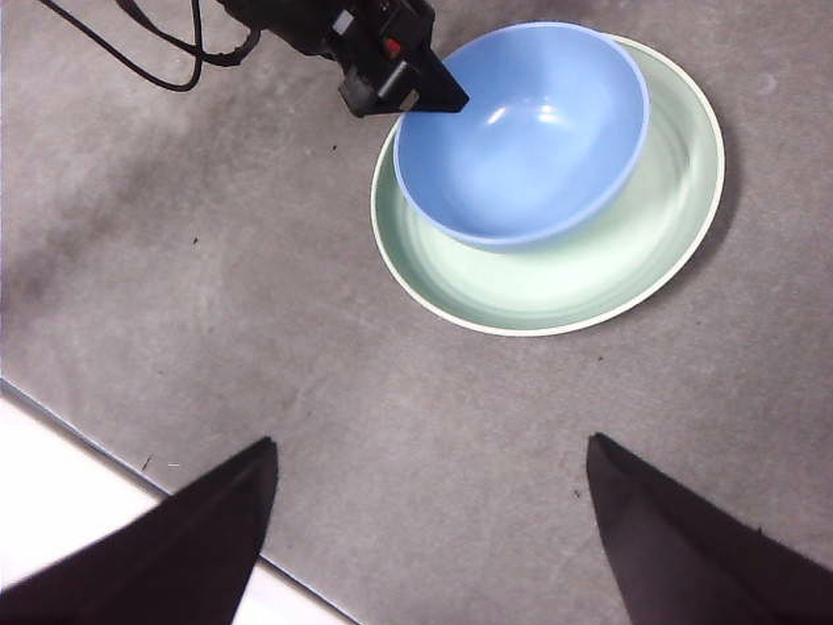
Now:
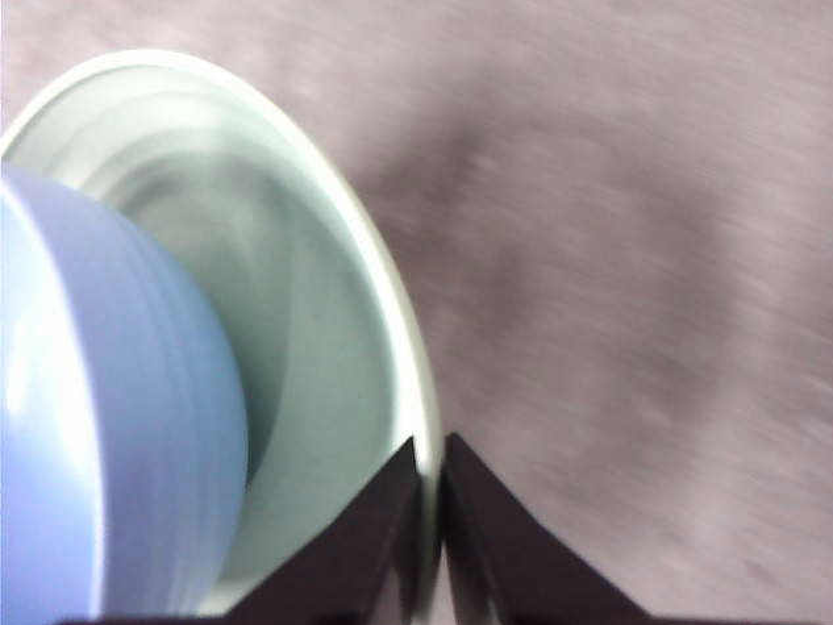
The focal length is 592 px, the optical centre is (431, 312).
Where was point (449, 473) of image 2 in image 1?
on the gripper
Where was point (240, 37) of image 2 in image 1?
out of view
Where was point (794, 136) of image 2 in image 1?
[698, 32]
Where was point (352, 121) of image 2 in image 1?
out of view
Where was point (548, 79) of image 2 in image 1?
out of view
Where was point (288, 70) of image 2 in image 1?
out of view
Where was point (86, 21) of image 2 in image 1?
out of view
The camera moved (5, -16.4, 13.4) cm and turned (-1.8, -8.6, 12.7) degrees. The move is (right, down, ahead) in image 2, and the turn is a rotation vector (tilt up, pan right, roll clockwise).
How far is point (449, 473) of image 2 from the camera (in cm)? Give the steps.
Same point in image 1: it moves with the camera, so can't triangulate
Depth ≈ 10.4 cm
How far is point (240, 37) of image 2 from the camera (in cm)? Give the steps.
Same point in image 1: out of view, so can't triangulate
Depth ≈ 37.9 cm
